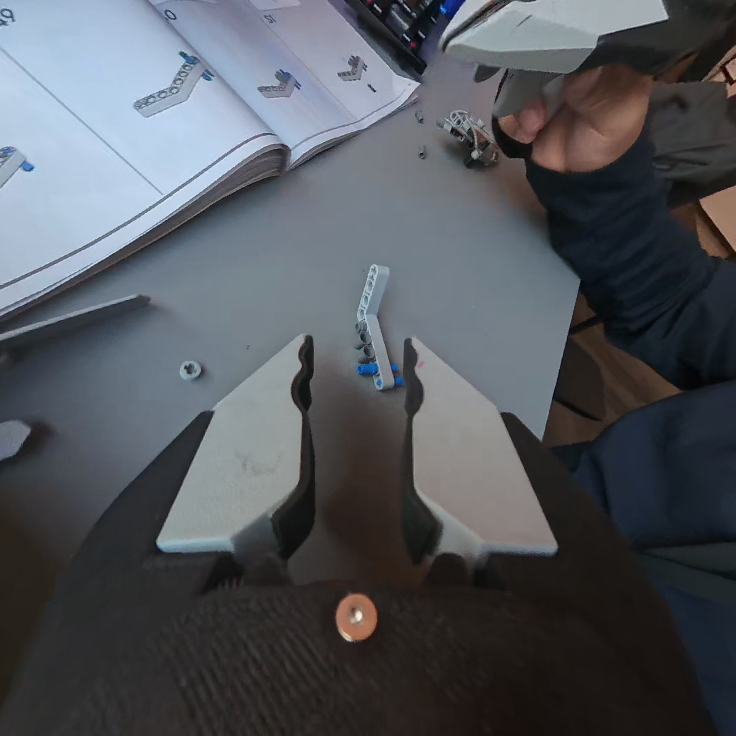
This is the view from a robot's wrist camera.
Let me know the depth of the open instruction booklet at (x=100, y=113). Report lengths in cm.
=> 14.4 centimetres
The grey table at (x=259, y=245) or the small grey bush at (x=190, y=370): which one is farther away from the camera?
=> the grey table
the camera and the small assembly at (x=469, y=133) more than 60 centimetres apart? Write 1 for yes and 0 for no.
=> 0
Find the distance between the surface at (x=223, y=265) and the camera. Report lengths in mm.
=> 165 millimetres
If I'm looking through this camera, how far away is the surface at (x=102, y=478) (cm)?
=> 11.4 centimetres
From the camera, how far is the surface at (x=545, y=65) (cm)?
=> 16.3 centimetres
